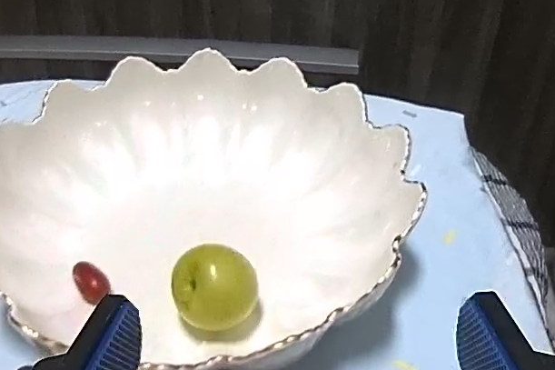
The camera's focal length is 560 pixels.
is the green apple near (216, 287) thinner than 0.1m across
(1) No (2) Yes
2
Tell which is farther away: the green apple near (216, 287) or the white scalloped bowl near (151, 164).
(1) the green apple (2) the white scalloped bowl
2
